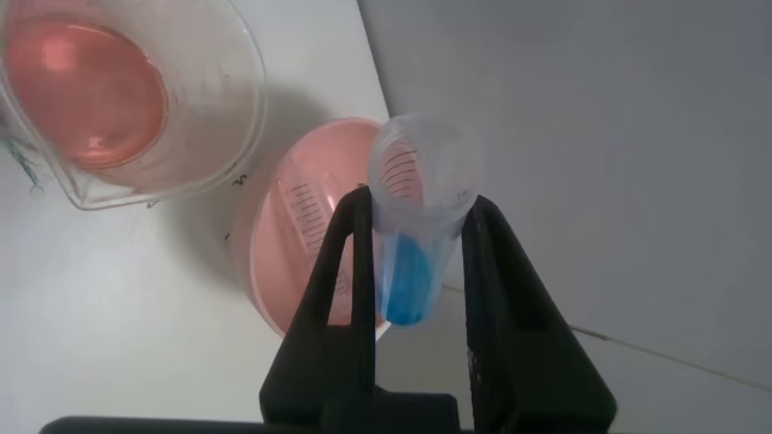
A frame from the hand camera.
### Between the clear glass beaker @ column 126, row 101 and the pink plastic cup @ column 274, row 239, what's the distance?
Approx. 12.2 cm

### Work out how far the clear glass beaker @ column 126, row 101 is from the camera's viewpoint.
Approx. 20.6 cm

